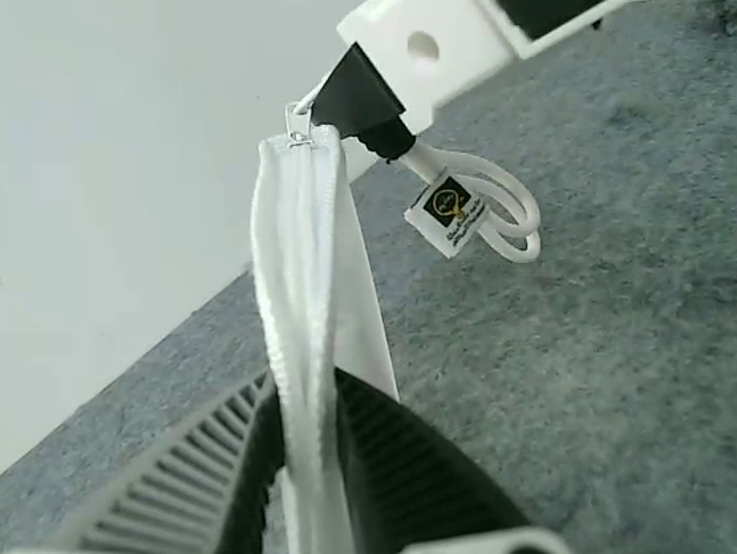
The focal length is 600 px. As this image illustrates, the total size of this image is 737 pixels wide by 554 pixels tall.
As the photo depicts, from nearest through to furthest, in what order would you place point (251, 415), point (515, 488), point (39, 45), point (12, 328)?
point (251, 415), point (515, 488), point (39, 45), point (12, 328)

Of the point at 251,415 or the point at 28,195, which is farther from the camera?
the point at 28,195

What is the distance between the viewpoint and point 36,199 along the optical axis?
0.50 metres

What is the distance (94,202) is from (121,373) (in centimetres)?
17.8

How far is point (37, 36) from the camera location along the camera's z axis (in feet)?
1.47

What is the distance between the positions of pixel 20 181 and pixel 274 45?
25.2 cm

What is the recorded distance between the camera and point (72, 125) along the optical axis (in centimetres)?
48.8

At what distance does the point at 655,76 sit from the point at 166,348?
493 millimetres

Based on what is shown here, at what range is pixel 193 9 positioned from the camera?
50.3 cm

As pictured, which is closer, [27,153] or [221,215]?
[27,153]

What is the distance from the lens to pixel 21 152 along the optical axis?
477mm

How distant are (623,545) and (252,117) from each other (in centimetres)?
47.7

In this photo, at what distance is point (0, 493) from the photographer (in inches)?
20.73

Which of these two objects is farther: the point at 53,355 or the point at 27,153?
the point at 53,355

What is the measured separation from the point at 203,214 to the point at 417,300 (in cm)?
27.9

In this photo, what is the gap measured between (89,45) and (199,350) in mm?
271

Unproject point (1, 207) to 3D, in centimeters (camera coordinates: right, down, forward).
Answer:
(-30.2, -5.7, 48.5)

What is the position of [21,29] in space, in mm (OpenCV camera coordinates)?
(-259, -185, 441)

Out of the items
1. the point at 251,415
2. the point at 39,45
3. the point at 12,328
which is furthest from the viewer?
the point at 12,328

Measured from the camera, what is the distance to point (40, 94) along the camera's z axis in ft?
1.53

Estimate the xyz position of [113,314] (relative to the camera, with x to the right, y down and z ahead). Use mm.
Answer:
(-249, 36, 580)

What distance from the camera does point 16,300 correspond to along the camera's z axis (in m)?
0.52

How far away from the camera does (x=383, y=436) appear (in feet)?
0.34
